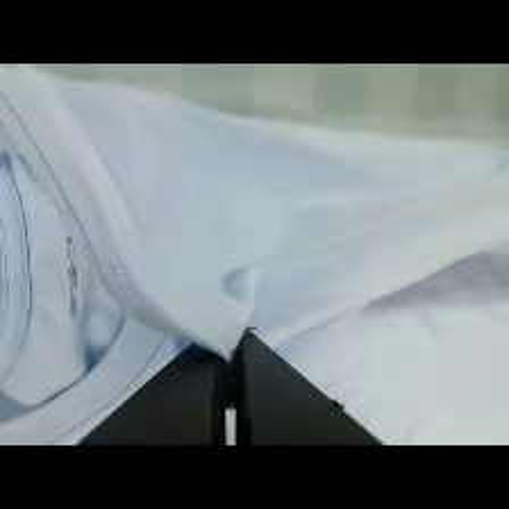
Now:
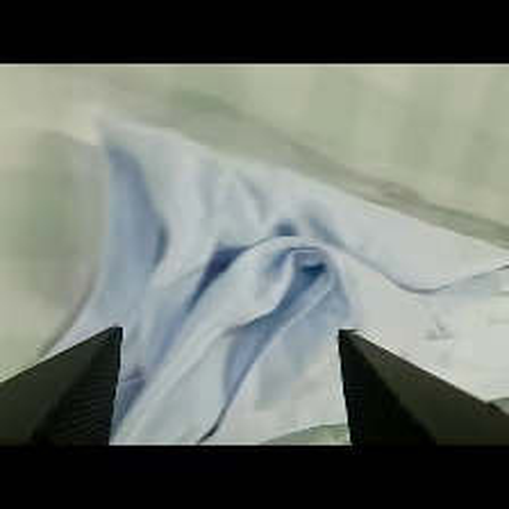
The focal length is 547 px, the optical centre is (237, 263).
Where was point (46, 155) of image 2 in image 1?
out of view
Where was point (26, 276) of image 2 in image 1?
out of view
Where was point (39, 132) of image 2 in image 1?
out of view
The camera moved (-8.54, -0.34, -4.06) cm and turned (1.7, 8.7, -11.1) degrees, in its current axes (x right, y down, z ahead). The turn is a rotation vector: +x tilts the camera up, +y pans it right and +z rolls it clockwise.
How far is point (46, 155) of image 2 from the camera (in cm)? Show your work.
Same point in image 1: out of view, so can't triangulate
Estimated depth ≈ 21.7 cm
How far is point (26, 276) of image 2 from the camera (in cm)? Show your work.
Same point in image 1: out of view, so can't triangulate
Estimated depth ≈ 23.3 cm
